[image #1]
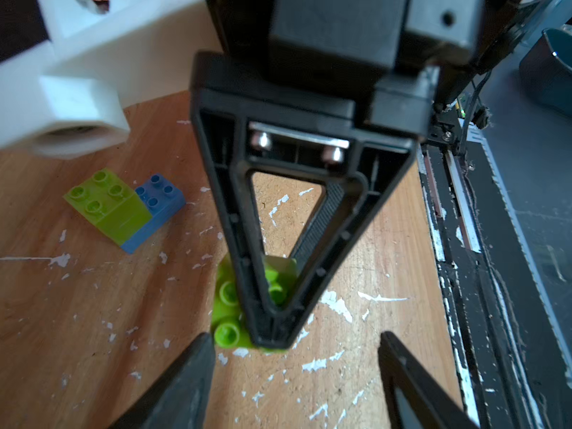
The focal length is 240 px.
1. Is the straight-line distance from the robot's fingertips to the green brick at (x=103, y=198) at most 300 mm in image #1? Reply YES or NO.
YES
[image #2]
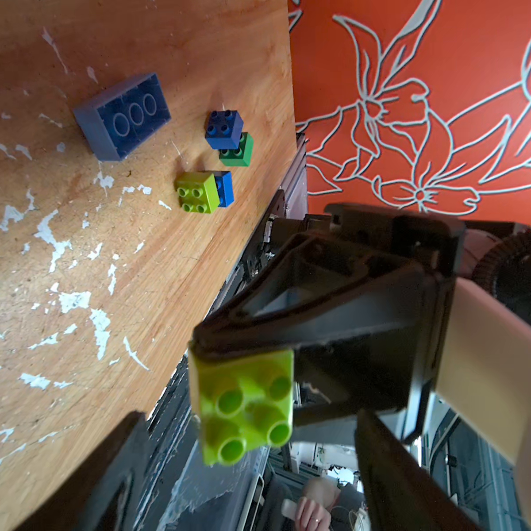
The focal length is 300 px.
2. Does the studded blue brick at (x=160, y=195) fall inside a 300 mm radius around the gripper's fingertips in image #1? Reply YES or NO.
YES
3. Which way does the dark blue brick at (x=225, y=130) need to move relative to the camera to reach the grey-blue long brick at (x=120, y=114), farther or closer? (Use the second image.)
closer
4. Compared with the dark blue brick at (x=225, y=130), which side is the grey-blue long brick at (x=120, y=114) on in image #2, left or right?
left
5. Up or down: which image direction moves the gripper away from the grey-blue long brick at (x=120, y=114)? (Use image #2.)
down
